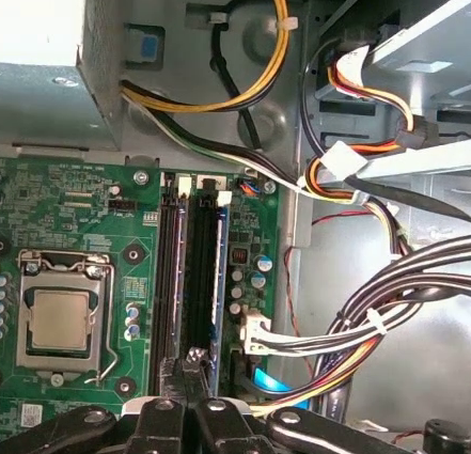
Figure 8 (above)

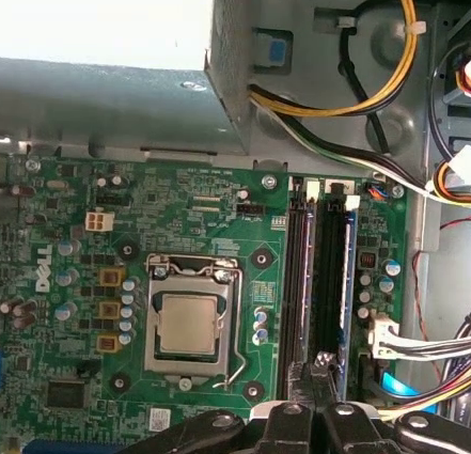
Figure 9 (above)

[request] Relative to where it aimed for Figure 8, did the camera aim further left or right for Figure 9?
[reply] left
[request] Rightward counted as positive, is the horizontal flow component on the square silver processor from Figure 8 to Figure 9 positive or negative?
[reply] positive
